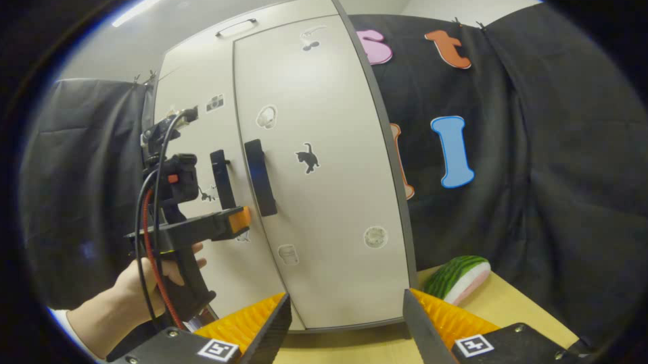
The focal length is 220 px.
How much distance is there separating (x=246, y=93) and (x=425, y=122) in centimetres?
59.0

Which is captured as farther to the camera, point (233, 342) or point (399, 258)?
point (399, 258)

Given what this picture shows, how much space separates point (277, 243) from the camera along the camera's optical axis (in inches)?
15.28

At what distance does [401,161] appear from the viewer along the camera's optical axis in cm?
70.2

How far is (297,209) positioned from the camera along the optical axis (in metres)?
0.379

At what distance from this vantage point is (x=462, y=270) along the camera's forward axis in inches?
17.63

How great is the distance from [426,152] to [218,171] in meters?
0.643

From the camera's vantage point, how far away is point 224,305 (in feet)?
1.361

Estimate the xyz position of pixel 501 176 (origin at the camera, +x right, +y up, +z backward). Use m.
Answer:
(0.688, 0.050, -0.633)

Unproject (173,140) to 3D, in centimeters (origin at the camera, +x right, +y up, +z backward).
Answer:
(-35.6, 12.2, -41.0)

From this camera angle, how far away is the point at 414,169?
27.44 inches

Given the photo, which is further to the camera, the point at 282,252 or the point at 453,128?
the point at 453,128

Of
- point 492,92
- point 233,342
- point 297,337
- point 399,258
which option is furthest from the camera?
point 492,92

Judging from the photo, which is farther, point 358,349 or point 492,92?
point 492,92

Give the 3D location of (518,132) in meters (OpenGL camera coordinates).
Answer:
(0.787, 0.275, -0.594)

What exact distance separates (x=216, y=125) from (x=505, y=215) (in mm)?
1022

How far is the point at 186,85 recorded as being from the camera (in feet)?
1.323

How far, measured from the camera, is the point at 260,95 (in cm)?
38.0

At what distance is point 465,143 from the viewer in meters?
0.662

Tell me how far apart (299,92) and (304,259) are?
14.07 inches

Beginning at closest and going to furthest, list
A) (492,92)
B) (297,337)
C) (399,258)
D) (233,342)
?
(233,342), (399,258), (297,337), (492,92)

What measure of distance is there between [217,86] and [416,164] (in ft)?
2.147

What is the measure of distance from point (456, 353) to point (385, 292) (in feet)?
1.198
